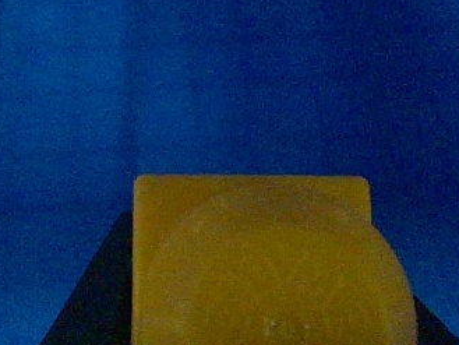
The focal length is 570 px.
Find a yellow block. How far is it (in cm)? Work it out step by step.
Location: (276, 326)
Opposite edges: (134, 303), (412, 303)
Size in the image = 412 − 134 = 278 px
Real size ≈ 3.2 cm
Distance = focal length × real size / size in the image = 570 × 3.2 / 278 = 6.6 cm
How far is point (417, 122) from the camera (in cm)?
29.4
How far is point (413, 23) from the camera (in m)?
0.32
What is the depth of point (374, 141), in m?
0.29
